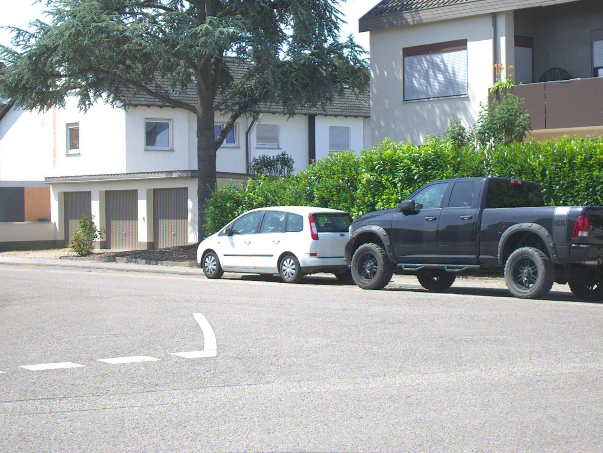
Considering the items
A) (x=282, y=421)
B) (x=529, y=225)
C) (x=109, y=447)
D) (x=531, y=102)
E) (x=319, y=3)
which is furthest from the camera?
(x=319, y=3)

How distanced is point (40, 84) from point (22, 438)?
31685 millimetres

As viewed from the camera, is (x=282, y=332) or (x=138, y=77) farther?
(x=138, y=77)

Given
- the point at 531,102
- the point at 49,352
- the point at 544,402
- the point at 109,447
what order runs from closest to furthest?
the point at 109,447 → the point at 544,402 → the point at 49,352 → the point at 531,102

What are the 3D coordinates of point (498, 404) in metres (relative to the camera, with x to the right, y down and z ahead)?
(1.40, 1.25, 9.22)

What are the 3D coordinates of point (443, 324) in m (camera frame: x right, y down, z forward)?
(1.71, 1.17, 15.54)

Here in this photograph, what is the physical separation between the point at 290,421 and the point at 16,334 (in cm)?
792

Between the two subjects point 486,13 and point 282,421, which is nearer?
point 282,421

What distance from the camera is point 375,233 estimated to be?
2401 cm

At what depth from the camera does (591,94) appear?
31.2m

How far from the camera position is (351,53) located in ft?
133

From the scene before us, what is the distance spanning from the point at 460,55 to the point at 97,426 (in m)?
28.1

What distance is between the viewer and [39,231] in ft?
160

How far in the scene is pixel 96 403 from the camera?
957cm

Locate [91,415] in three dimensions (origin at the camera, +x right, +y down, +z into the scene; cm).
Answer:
(-147, 132, 906)

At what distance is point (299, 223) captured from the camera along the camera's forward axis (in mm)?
26882

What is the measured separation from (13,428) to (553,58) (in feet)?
91.6

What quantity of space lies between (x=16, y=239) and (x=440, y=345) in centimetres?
3692

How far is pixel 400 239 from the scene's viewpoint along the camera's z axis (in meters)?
23.3

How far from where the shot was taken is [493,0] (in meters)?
34.1

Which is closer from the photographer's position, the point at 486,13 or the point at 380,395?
the point at 380,395

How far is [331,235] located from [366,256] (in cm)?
252

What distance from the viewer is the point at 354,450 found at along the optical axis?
735cm
